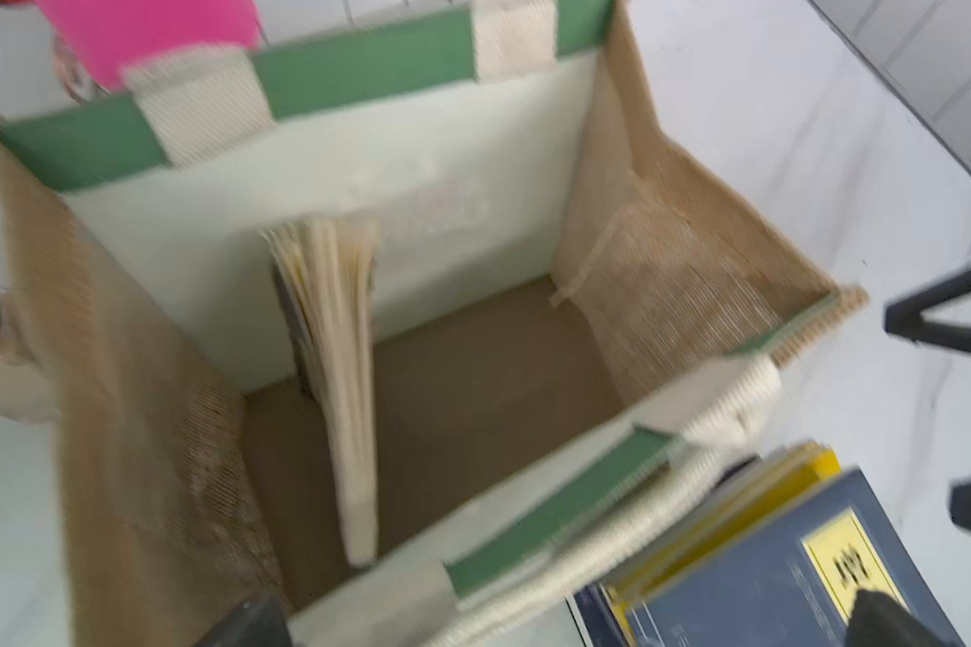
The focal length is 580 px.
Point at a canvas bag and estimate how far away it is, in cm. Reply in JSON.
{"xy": [598, 305], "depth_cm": 37.4}
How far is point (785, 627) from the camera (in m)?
0.25
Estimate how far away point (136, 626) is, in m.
0.15
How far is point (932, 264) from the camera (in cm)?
52.5
